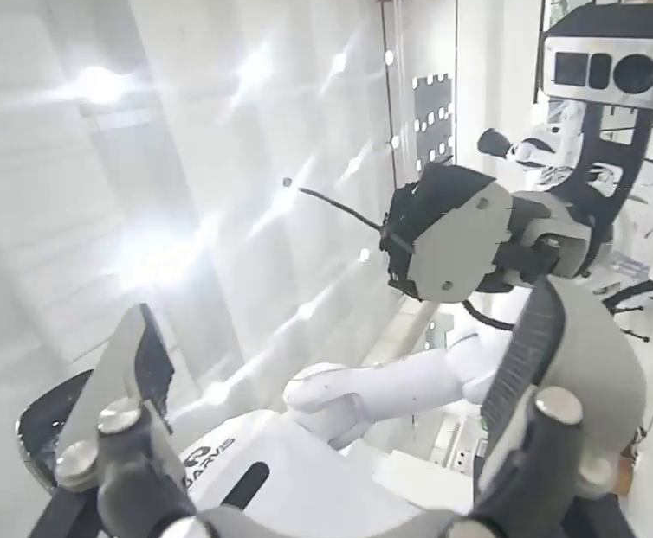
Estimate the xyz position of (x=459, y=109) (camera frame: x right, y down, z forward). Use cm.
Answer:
(252.4, -300.5, 728.5)

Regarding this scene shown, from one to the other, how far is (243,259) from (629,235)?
210.58 inches

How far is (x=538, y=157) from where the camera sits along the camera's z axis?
2639 mm

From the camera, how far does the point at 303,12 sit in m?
5.988

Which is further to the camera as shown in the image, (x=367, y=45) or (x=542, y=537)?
(x=367, y=45)

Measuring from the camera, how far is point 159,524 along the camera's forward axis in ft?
0.210

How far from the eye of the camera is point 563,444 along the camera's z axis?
6.7 cm

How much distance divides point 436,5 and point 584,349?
28.498 feet

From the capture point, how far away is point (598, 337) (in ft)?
0.263

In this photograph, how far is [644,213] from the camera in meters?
0.278

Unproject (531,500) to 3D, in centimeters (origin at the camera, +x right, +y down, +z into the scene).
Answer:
(3.4, 3.8, 6.2)

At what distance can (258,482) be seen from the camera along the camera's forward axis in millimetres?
421

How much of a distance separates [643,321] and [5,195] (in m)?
6.393

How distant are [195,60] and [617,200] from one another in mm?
5511

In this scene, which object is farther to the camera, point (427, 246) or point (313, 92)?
point (313, 92)

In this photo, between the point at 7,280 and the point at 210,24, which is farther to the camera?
the point at 210,24

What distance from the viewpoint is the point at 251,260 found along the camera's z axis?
18.084 feet

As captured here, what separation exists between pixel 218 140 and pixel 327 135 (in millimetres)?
2053

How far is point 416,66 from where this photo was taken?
7523 mm

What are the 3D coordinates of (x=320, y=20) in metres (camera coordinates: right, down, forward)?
(-0.092, -3.949, 6.227)

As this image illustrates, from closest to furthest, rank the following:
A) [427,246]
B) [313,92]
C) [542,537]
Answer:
1. [542,537]
2. [427,246]
3. [313,92]

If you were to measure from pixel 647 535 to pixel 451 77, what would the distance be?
23.366ft

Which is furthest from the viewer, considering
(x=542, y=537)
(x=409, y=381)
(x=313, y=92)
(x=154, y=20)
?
(x=313, y=92)
